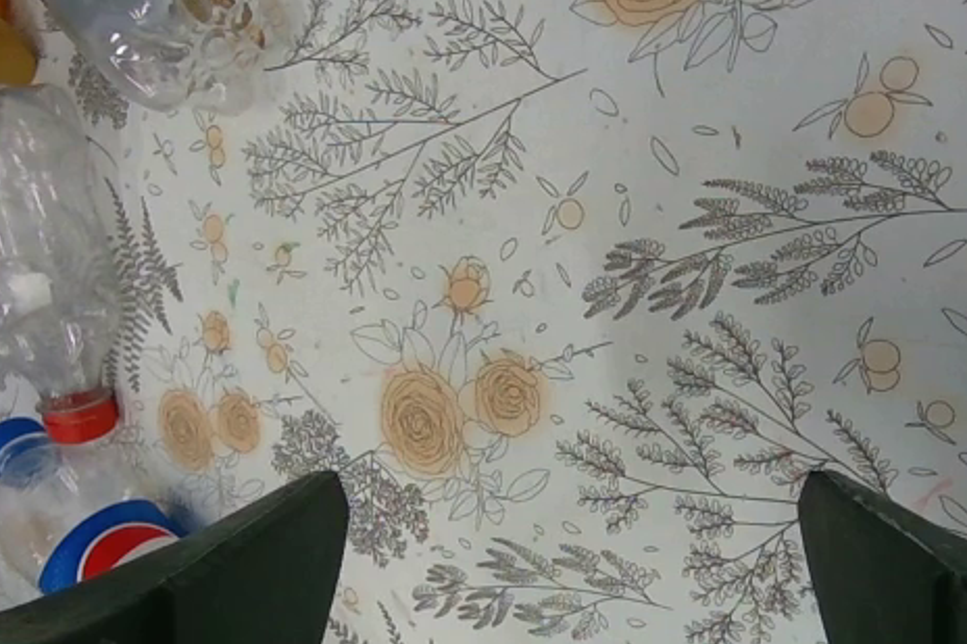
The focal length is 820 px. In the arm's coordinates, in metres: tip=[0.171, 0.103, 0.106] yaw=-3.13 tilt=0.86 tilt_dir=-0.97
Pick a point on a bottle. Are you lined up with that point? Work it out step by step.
Bottle: pixel (98, 515)
Spot straight below the gripper: (756, 401)
Gap right in the image ≈ -0.287 m
Gap up in the image ≈ -0.075 m
Image right, in the arm's axes = (cos(yaw), sin(yaw)) = (cos(-3.13), sin(-3.13)) = (-1.000, -0.012)
Image up, in the arm's axes = (-sin(yaw), cos(yaw)) = (0.012, -1.000)
Move = gap right * image right + gap up * image up = -0.287 * (-1.000, -0.012) + (-0.075) * (0.012, -1.000) = (0.286, 0.078) m
Target = tip + move = (0.171, 0.103) + (0.286, 0.078) = (0.457, 0.181) m
Distance to move = sqrt(0.286^2 + 0.078^2) = 0.296 m
Lined up (within 0.02 m)? 0.296 >= 0.02, so no
